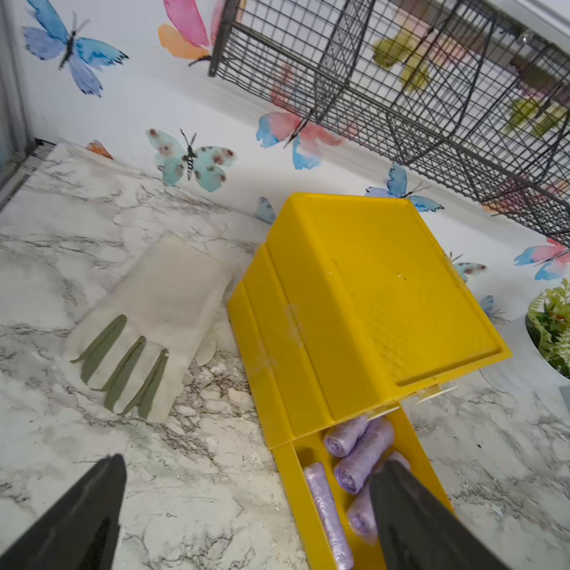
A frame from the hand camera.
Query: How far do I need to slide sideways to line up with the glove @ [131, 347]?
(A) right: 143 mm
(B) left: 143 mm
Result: B
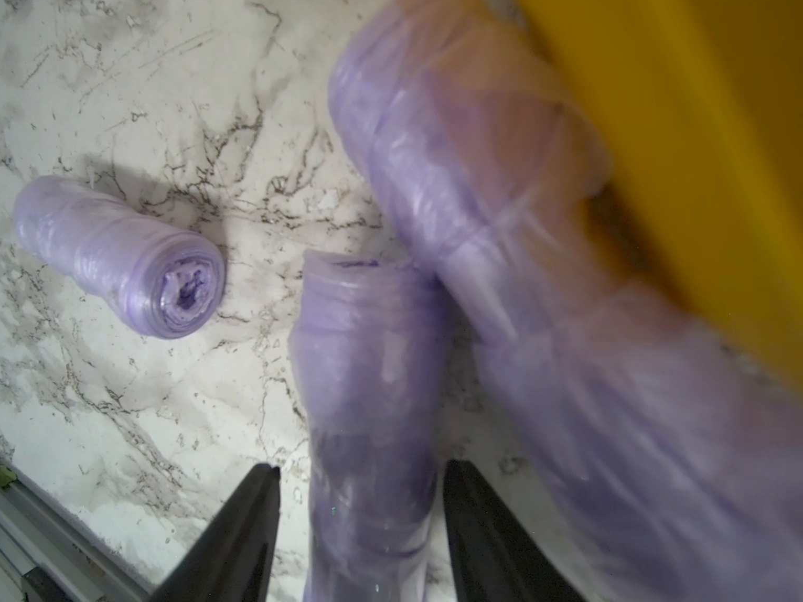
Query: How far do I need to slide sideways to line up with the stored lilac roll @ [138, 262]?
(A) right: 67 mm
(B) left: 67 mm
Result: B
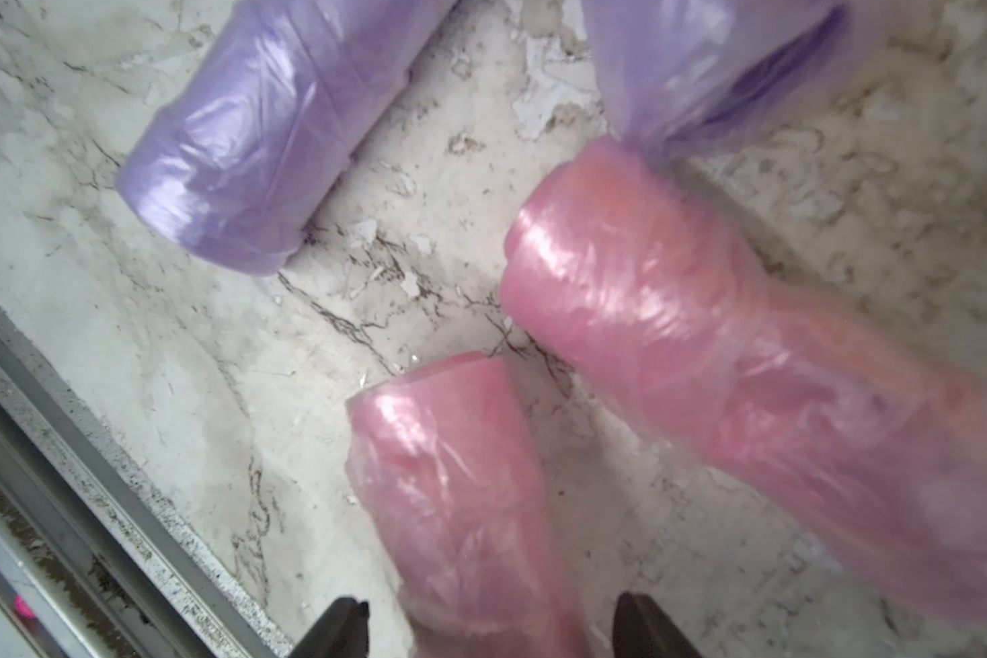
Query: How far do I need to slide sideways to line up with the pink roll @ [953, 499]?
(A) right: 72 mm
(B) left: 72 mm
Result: A
